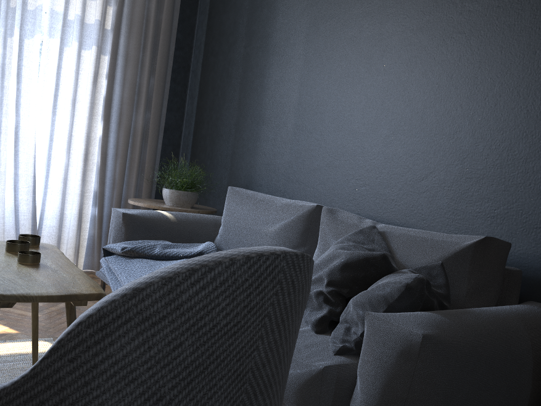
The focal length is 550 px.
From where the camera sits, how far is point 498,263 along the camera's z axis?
1.86m

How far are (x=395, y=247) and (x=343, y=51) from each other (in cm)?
133

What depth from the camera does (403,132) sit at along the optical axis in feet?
8.34

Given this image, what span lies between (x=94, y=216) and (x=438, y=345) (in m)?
3.27

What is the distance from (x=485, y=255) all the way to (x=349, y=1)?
169cm

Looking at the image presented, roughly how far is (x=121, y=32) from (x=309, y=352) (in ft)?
10.3

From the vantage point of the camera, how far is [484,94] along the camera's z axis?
220 cm

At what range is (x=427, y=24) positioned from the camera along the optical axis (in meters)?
2.48

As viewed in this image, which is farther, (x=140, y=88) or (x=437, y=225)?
(x=140, y=88)

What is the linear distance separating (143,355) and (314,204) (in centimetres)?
196

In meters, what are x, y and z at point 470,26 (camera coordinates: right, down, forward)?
(0.84, -0.74, 2.28)

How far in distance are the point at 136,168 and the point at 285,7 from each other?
1634mm

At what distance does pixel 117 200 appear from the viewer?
4105 millimetres

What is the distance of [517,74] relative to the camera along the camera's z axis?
2.09 meters

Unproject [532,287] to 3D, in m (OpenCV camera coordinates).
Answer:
(0.95, 0.30, 1.97)

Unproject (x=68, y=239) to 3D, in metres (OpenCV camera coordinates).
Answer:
(-1.46, 0.27, 3.97)

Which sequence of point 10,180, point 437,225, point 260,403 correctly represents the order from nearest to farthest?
point 260,403 < point 437,225 < point 10,180

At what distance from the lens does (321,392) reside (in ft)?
4.96

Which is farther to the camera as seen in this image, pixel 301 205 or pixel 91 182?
pixel 91 182

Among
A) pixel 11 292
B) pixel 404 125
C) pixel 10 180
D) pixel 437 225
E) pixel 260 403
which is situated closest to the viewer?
pixel 260 403

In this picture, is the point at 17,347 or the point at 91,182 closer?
the point at 17,347

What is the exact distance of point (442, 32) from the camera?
240 centimetres

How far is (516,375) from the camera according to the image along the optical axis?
148 cm
